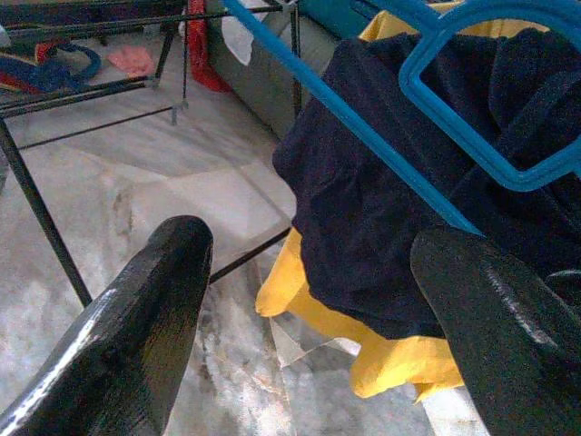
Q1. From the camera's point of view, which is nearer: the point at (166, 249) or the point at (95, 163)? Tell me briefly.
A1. Closer: the point at (166, 249)

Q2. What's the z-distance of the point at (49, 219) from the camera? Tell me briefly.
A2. Looks like 52.8 cm.

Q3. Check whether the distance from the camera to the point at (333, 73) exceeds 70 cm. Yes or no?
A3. no

